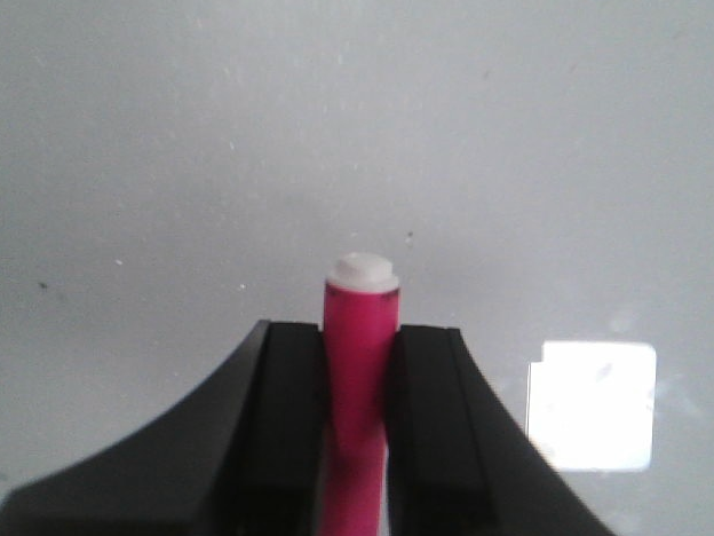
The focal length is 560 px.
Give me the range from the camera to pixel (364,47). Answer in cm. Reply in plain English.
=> Measured from the camera, pixel (364,47) is 14cm away.
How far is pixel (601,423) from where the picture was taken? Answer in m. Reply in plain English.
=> The depth of pixel (601,423) is 0.16m.
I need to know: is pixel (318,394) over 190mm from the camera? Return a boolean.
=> false
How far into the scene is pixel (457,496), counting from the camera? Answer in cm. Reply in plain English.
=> Looking through the camera, pixel (457,496) is about 7cm away.
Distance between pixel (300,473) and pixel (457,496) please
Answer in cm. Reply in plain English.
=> Taking depth into account, pixel (300,473) and pixel (457,496) are 2cm apart.
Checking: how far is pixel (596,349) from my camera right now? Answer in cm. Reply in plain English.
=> From where the picture was taken, pixel (596,349) is about 15cm away.
